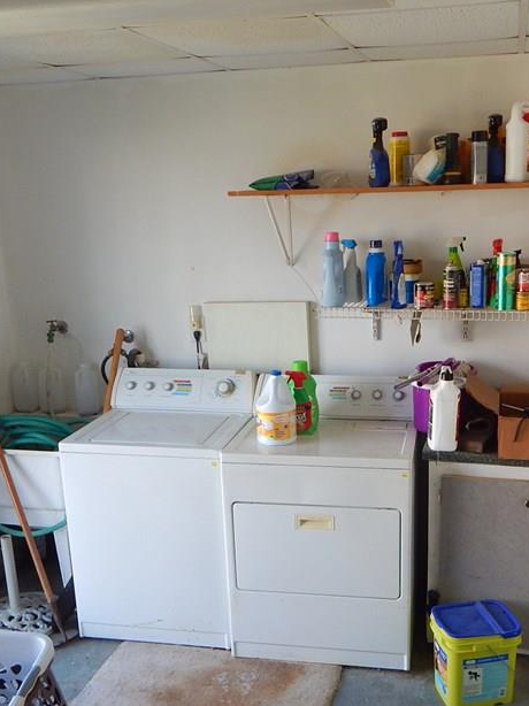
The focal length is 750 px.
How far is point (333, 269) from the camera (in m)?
3.011
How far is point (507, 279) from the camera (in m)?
2.855
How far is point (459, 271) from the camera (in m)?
3.053
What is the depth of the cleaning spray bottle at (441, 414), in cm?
286.3
